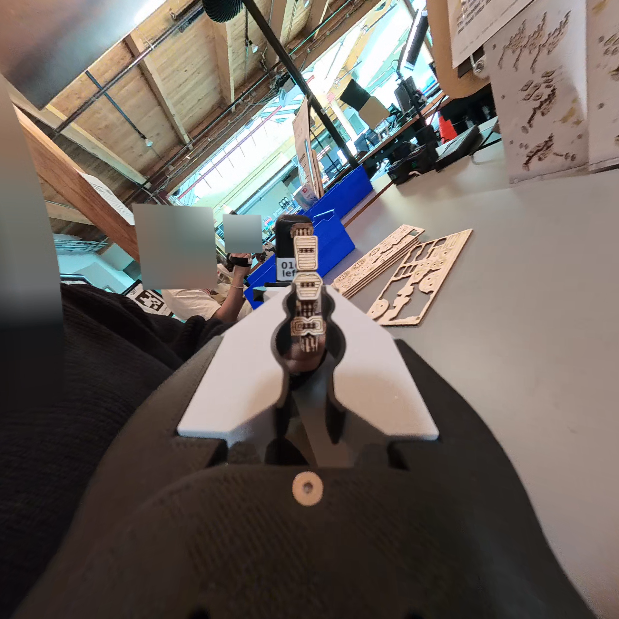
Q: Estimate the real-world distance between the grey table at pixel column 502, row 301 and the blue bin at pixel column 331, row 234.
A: ~0.429 m
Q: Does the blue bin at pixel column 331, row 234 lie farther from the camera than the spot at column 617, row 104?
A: yep
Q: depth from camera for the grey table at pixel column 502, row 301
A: ~0.219 m
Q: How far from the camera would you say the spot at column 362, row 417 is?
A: ~0.067 m
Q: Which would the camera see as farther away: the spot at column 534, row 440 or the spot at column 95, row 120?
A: the spot at column 95, row 120
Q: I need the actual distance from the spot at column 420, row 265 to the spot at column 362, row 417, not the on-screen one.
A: ~0.326 m
